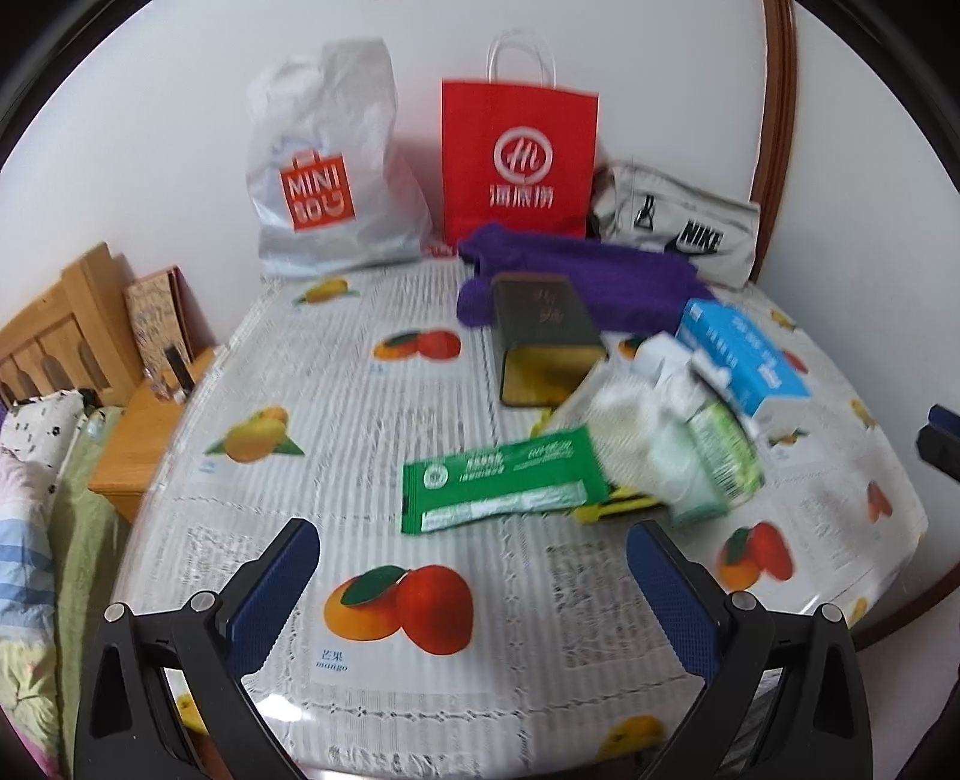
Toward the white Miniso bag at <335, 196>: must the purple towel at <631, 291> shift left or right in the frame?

left

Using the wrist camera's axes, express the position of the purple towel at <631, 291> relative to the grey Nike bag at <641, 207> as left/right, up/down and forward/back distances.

53 mm to the left, then 164 mm down, then 25 mm back

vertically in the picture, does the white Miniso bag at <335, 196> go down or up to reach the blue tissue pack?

down

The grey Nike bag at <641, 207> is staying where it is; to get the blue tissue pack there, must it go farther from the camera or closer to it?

farther

